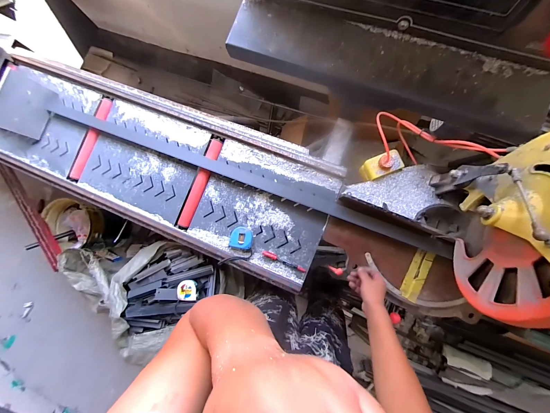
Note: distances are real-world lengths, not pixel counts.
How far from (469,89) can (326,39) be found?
0.165m

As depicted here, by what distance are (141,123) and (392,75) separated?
84.1 cm

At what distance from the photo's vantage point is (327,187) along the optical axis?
752 mm

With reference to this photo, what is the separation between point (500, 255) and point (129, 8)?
1.638 m

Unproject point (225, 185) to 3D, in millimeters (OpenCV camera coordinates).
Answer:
(-161, -69, 795)

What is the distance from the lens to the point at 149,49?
1412 millimetres

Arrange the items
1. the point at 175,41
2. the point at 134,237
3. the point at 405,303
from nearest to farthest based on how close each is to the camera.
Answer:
the point at 405,303 < the point at 175,41 < the point at 134,237

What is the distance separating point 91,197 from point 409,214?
1.021 meters

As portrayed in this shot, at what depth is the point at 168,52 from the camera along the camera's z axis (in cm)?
138.4

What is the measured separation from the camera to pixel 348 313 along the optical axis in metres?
1.337

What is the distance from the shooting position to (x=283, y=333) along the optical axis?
1.765 ft

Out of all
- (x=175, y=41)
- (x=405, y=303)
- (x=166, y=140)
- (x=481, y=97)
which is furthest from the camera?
(x=175, y=41)

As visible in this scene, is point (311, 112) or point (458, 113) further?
point (311, 112)

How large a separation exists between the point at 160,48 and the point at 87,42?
34.0 cm

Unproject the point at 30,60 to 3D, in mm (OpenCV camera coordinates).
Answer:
(-959, -572, 962)

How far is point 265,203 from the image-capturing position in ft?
2.535

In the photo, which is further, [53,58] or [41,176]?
[53,58]

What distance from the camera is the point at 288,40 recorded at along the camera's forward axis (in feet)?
0.956

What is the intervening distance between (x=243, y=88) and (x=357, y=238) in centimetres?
113.3

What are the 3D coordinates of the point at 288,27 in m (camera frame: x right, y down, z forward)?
(0.016, -0.213, 0.291)

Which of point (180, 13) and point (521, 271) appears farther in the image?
point (180, 13)

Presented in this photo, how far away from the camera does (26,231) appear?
1.732m

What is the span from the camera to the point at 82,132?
88.1 cm
